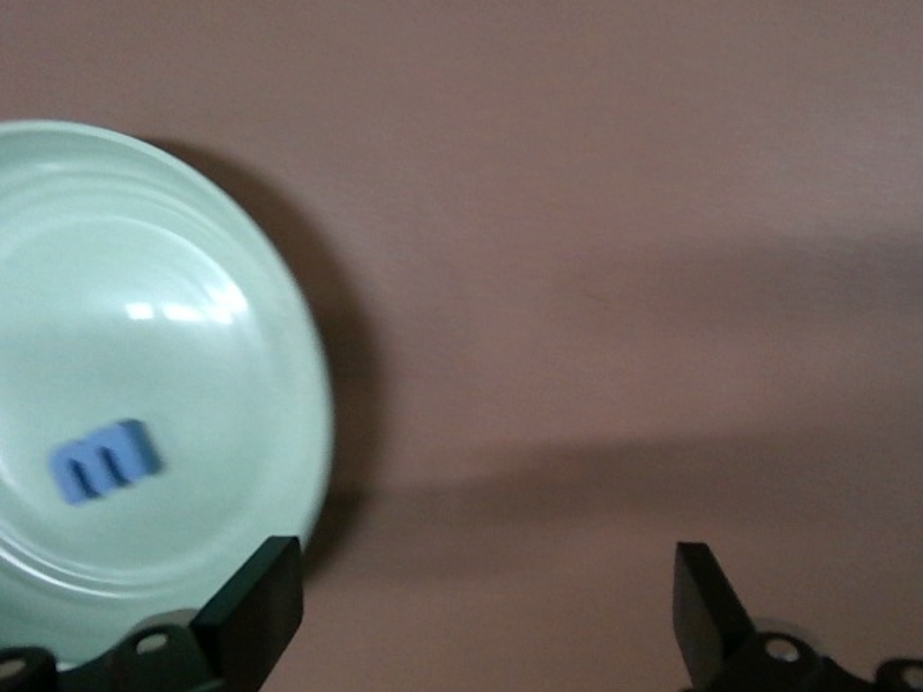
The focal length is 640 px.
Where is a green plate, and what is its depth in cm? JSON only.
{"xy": [154, 310], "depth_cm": 24.1}
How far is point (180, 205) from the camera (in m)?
0.229
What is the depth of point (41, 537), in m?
0.254
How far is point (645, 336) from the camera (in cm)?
23.2
